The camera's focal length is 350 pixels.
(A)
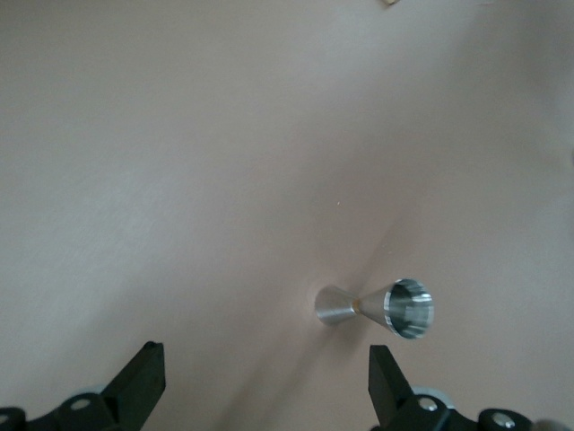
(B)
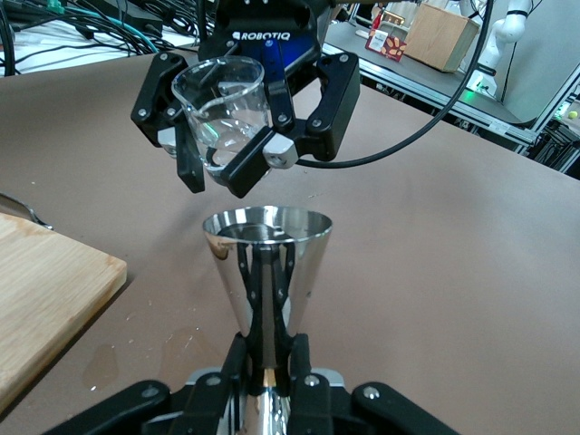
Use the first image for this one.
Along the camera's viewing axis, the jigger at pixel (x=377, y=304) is 28 cm out.
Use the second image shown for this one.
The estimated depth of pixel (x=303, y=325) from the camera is 28 cm.
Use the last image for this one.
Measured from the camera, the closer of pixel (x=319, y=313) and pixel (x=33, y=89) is pixel (x=319, y=313).
